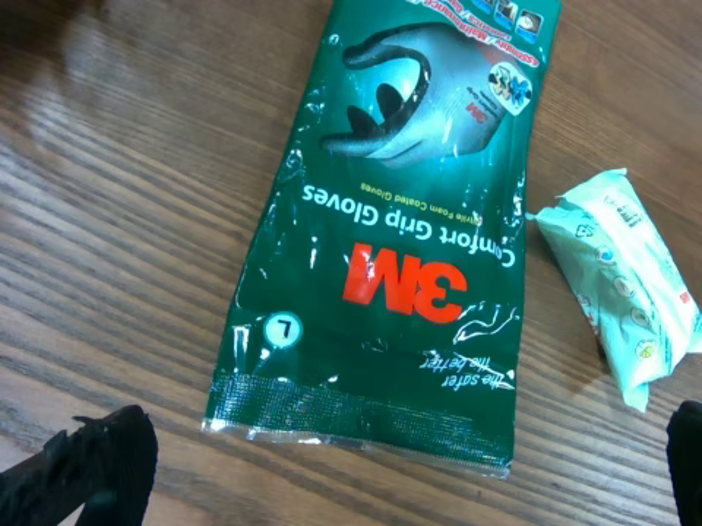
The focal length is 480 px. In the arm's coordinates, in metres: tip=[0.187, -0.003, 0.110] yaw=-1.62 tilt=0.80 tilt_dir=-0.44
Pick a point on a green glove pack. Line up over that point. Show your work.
Green glove pack: at (367, 363)
Going straight down, the gripper lands at: (315, 410)
Offset right in the image ≈ 0.021 m
Offset up in the image ≈ 0.020 m
Image right, in the arm's axes = (cos(yaw), sin(yaw)) = (cos(-1.62), sin(-1.62)) = (-0.049, -0.999)
Image up, in the arm's axes = (-sin(yaw), cos(yaw)) = (0.999, -0.049)
Move = offset right · image right + offset up · image up = 0.021 · (-0.049, -0.999) + 0.020 · (0.999, -0.049) = (0.019, -0.022) m
Target = tip + move = (0.187, -0.003) + (0.019, -0.022) = (0.206, -0.025) m
Distance to move = √(0.019² + (-0.022)²) = 0.029 m
Lined up to begin with (within 0.02 m)? 0.029 ≥ 0.02, so no
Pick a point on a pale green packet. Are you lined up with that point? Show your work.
Pale green packet: at (598, 228)
Going straight down, the gripper lands at: (315, 410)
Offset right in the image ≈ 0.140 m
Offset up in the image ≈ 0.093 m
Image right, in the arm's axes = (cos(yaw), sin(yaw)) = (cos(-1.62), sin(-1.62)) = (-0.049, -0.999)
Image up, in the arm's axes = (-sin(yaw), cos(yaw)) = (0.999, -0.049)
Move = offset right · image right + offset up · image up = 0.140 · (-0.049, -0.999) + 0.093 · (0.999, -0.049) = (0.086, -0.144) m
Target = tip + move = (0.187, -0.003) + (0.086, -0.144) = (0.273, -0.147) m
Distance to move = √(0.086² + (-0.144)²) = 0.168 m
Lined up (within 0.02 m)? 0.168 ≥ 0.02, so no
